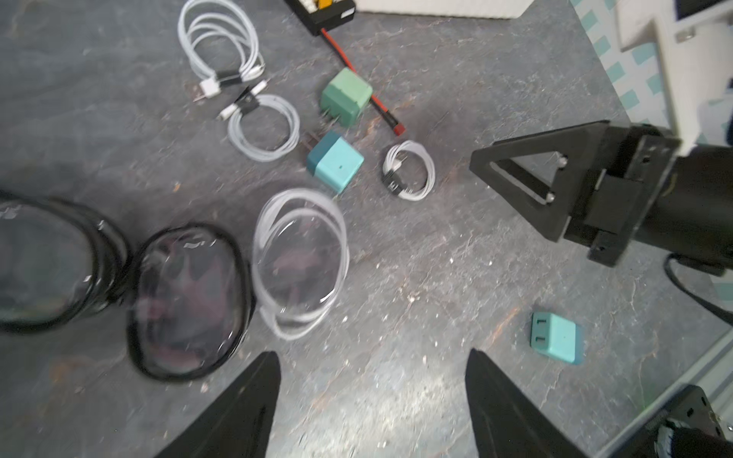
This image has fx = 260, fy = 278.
(1) Looking at the image, how far left or right of the fingertips is the teal adapter located at (334, 161)? (in mm) Answer in JSON. Count right as positive.
Solution: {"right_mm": -34}
(2) In the direction the fingers point, how far is the teal adapter located at (334, 161) ahead of the jaws? (in mm) Answer in JSON.
Solution: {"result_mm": 186}
(3) tell me up or down in the wrist image to point at the teal adapter located at (334, 161)
Answer in JSON.
Solution: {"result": "up"}
